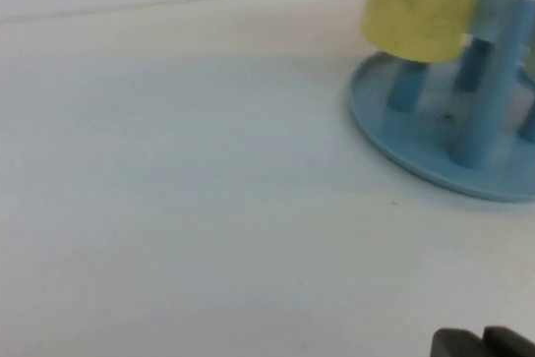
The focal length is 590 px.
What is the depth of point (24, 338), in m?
0.313
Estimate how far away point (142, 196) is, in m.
0.394
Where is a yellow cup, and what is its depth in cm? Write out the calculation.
Pixel: (416, 18)
Edges: (363, 20), (470, 20)
Size in the image = 470 − 363 = 107 px
Real size ≈ 7.2 cm
Distance from the camera = focal length × real size / size in the image = 590 × 7.2 / 107 = 39.7 cm
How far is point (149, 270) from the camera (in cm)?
35.0
